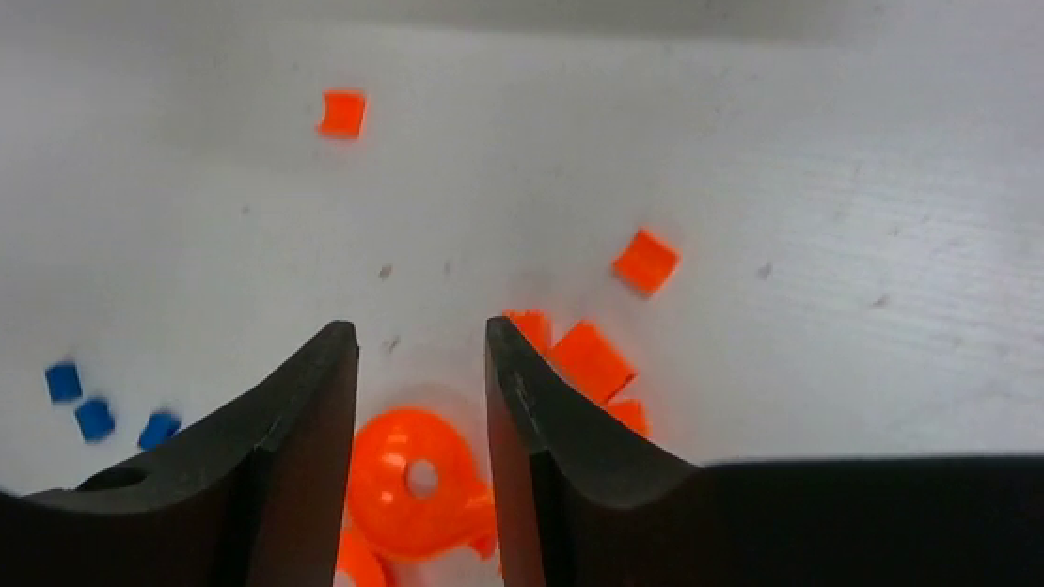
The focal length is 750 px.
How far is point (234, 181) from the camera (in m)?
0.310
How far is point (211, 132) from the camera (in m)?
0.320
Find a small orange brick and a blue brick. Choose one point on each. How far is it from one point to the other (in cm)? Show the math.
Small orange brick: pixel (585, 356), depth: about 22.9 cm
Blue brick: pixel (93, 416), depth: about 30.6 cm
Offset in the image plane: about 19.3 cm
Depth offset = 30.6 - 22.9 = 7.7 cm
Straight-line distance = sqrt(offset in the image plane^2 + depth offset^2) = sqrt(19.3^2 + 7.7^2) = 20.8 cm
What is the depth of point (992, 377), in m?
0.203
